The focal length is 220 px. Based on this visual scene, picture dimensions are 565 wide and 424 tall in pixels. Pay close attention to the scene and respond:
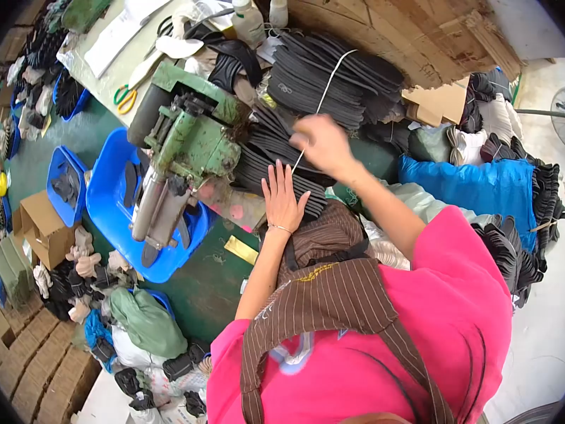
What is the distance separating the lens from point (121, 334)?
1.519 meters

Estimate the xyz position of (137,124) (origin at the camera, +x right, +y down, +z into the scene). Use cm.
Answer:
(-33.7, -20.6, 39.0)

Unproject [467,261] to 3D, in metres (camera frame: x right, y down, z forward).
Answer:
(0.206, 0.054, 0.170)

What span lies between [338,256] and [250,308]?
0.680ft

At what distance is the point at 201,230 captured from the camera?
2.433 feet

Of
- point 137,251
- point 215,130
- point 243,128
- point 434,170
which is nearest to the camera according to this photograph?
point 215,130

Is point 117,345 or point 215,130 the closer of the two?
point 215,130

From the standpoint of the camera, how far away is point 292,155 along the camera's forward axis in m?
0.513

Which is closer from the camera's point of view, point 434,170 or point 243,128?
point 243,128

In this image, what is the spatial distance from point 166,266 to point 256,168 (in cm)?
66.2

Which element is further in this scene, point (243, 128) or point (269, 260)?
point (243, 128)

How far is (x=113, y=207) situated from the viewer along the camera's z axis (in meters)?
0.868

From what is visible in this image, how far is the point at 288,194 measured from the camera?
0.497m

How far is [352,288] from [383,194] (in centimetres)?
18.0

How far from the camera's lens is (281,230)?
18.61 inches

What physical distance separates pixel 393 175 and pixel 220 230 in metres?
1.231

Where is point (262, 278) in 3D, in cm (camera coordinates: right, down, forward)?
(-4.1, 13.4, 42.2)

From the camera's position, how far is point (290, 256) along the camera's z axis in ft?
1.447

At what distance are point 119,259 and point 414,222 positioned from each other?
2.018m

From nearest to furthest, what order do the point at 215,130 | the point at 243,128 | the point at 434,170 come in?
the point at 215,130 < the point at 243,128 < the point at 434,170

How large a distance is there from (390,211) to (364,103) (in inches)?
11.59

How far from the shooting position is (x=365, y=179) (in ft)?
1.135

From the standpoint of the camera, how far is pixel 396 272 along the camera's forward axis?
0.212 meters
